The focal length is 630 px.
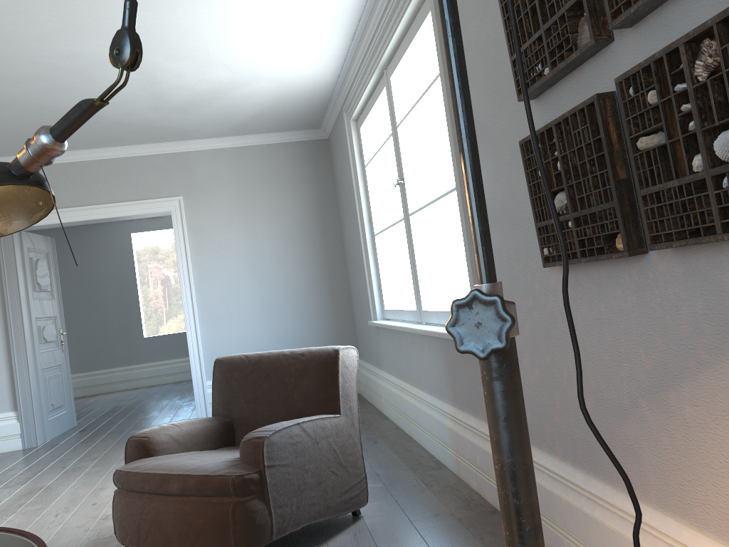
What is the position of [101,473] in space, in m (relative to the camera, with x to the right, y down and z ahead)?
(-1.86, 1.44, 4.46)

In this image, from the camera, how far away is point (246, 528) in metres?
2.27

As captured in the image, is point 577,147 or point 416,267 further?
point 416,267

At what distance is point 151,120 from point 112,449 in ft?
9.23

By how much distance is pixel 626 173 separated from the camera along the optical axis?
1.57 metres

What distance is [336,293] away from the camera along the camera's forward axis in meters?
6.50

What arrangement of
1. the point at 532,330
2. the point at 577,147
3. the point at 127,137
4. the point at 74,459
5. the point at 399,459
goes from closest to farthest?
the point at 577,147
the point at 532,330
the point at 399,459
the point at 74,459
the point at 127,137

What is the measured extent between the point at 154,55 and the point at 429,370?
8.83 feet

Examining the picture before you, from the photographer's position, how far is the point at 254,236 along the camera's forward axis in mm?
6383

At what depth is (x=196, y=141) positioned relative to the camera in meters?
6.28

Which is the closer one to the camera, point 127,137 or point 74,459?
point 74,459

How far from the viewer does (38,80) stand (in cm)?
428

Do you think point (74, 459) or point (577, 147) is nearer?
point (577, 147)

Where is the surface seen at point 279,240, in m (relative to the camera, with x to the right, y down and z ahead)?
(-0.87, -0.30, 6.43)

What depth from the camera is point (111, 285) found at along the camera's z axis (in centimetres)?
995

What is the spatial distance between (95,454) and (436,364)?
3191mm

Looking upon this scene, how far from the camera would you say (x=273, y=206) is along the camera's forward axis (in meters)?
6.43

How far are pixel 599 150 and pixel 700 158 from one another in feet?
1.23

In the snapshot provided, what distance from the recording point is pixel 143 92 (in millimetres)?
4777

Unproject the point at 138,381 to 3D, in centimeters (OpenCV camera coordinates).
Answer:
(-354, 175, 990)

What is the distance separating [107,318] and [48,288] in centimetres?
346

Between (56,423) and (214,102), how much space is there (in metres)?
3.67

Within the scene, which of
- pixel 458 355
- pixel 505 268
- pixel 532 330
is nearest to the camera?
pixel 532 330
